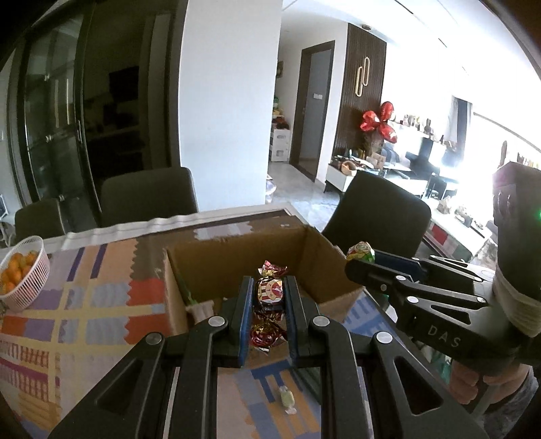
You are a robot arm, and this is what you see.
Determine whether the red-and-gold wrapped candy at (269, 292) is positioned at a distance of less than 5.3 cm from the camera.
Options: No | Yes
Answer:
No
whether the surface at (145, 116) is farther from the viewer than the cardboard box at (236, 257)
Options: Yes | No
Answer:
Yes
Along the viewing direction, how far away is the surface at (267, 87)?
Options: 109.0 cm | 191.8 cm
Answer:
109.0 cm
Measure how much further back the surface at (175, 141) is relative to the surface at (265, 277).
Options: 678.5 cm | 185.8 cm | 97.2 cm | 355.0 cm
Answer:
97.2 cm
